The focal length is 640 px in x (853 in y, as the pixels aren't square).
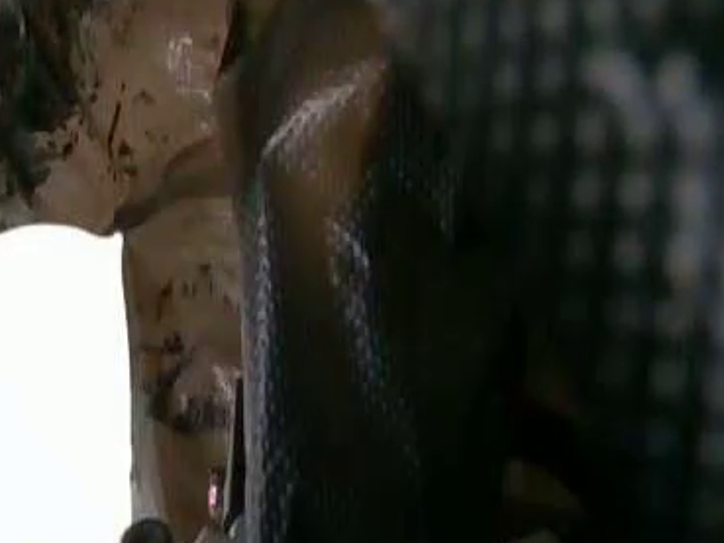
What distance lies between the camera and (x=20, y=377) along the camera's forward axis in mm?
371

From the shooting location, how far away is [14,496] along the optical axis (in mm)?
398

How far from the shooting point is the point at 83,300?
373 millimetres

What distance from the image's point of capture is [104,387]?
40.2cm

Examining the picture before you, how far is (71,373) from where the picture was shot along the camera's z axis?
0.386 metres

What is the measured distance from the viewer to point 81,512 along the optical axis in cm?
42.9
